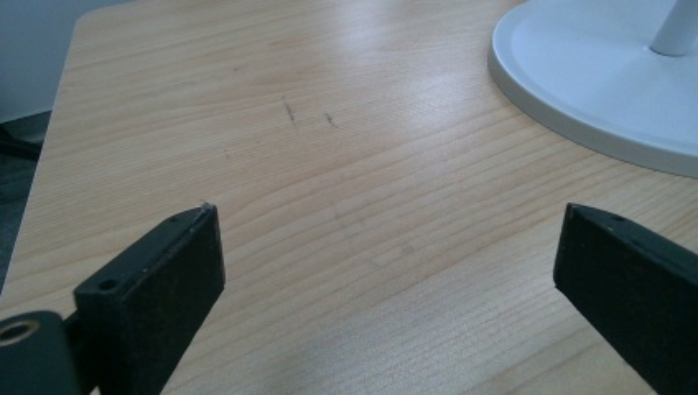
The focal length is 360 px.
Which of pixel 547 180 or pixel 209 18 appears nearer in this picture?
pixel 547 180

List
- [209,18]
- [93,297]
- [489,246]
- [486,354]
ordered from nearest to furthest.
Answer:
[93,297] → [486,354] → [489,246] → [209,18]

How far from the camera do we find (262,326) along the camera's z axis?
0.137 m

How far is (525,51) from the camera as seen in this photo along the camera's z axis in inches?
9.15

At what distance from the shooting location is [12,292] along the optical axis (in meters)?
0.156

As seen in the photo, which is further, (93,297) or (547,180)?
(547,180)

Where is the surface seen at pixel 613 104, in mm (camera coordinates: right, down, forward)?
(143, -50, 191)

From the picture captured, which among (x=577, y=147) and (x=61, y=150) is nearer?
(x=577, y=147)

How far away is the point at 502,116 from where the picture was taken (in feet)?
0.685

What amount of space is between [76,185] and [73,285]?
70 mm

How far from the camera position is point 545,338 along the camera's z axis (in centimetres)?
12.6

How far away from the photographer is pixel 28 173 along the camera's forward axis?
1.192 m

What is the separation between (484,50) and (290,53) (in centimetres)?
14.6

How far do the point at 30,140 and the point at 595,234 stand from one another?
5.604 ft

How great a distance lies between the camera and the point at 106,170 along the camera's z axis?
0.671 feet

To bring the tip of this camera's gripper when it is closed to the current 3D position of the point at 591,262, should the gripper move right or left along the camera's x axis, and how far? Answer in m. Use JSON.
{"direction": "right", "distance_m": 0.043}

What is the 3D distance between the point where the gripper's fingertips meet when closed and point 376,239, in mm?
47

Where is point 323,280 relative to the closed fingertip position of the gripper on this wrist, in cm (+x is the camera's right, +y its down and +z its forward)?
(-2.0, 2.7, 3.5)

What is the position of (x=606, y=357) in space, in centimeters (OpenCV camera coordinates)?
(8.7, 5.4, 12.0)

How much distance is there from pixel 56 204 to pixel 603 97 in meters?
0.302

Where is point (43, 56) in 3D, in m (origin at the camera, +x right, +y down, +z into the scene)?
(-0.979, -0.452, 1.136)

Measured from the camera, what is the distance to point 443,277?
0.145 metres

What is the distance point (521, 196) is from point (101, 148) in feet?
0.789

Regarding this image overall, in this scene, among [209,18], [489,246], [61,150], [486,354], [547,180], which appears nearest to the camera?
[486,354]

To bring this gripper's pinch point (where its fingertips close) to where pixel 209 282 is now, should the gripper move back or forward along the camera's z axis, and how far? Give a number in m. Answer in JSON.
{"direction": "back", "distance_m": 0.025}

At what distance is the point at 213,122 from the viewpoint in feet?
0.744

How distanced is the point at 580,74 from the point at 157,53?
1.031 feet
